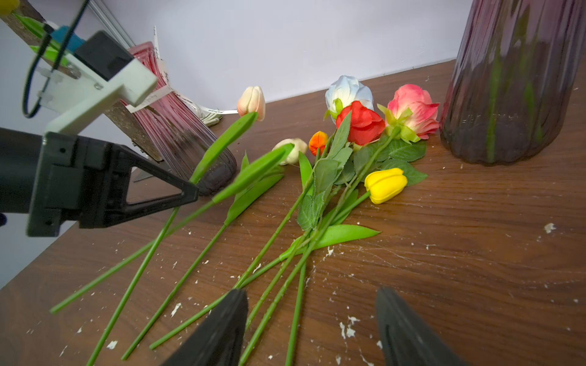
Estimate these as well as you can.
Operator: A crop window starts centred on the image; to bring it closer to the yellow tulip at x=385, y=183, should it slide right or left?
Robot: Right
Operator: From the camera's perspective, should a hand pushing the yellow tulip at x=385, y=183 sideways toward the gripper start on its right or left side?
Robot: Right
